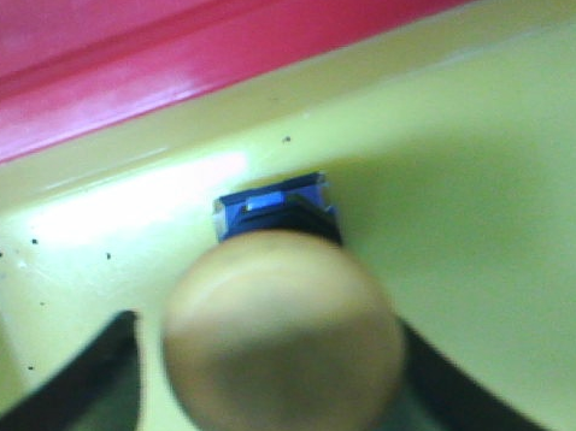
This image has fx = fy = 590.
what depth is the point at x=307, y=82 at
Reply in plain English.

The camera's distance to the point at x=307, y=82 comes out to 14.8 centimetres.

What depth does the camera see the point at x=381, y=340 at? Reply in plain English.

The distance between the lens and the point at x=381, y=340 is 9.2 centimetres.

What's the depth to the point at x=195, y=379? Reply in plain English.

Measured from the camera, the point at x=195, y=379 is 9.3 centimetres away.

